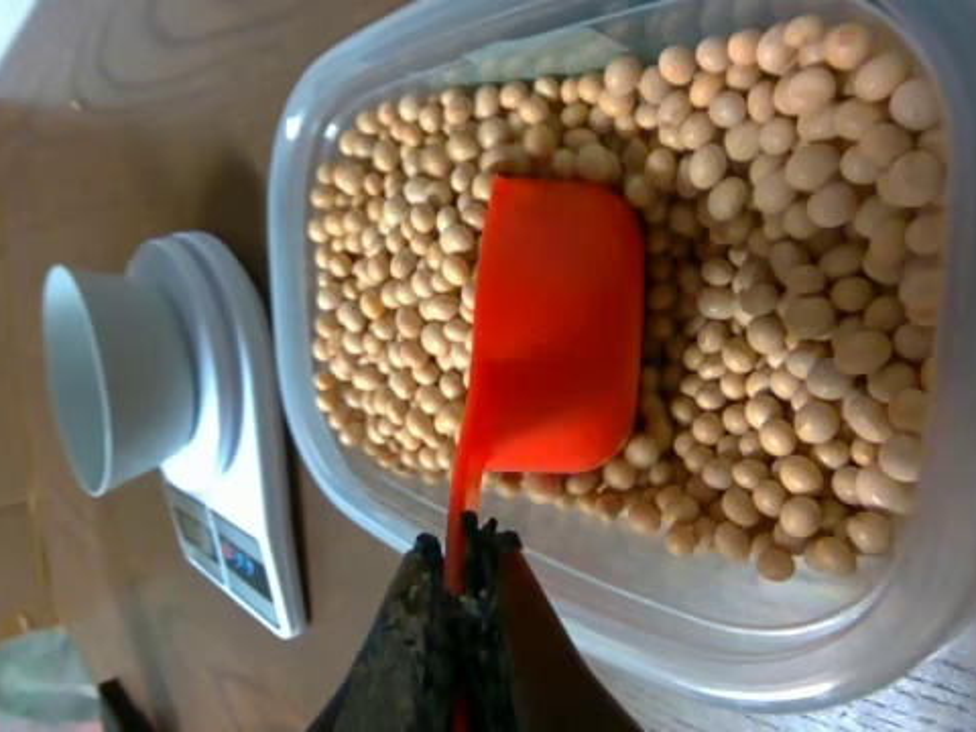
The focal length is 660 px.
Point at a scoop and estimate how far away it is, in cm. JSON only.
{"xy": [560, 267], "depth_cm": 11.9}
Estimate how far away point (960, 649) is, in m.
0.136
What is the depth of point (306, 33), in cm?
28.7
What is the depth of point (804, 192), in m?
0.106
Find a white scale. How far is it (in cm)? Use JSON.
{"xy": [226, 474], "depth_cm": 35.6}
